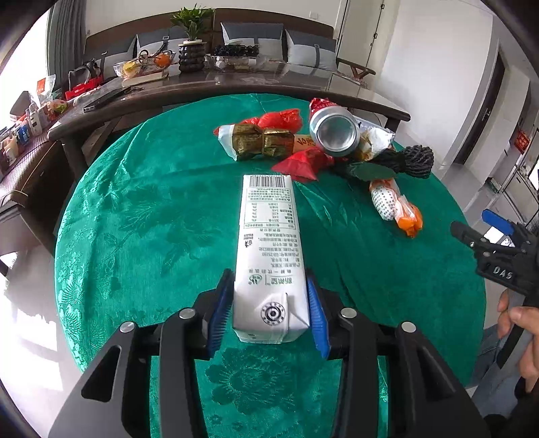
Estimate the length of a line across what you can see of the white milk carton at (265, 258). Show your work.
True size ≈ 3.8 cm
Edges: (236, 258), (303, 260)
Size in pixels = sqrt((303 - 236)^2 + (260 - 258)^2) = 67 px
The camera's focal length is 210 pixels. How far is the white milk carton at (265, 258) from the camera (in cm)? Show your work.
Distance = focal length * true size / size in pixels = 210 * 3.8 / 67 = 11.9 cm
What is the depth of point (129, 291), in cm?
13.2
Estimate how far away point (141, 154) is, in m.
0.245
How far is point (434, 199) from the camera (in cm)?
28.4
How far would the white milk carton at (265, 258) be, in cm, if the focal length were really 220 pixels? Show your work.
Distance = focal length * true size / size in pixels = 220 * 3.8 / 67 = 12.5 cm
